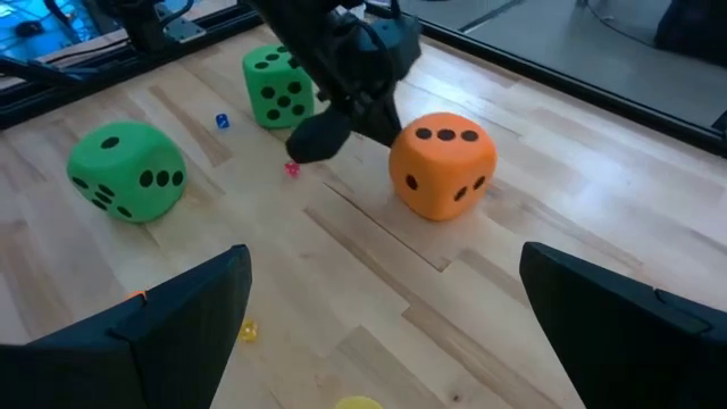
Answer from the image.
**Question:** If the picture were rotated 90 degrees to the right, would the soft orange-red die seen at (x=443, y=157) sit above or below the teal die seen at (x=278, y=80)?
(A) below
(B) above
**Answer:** (A) below

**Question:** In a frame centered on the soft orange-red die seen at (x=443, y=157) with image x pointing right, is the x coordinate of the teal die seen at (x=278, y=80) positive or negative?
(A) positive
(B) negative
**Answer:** (B) negative

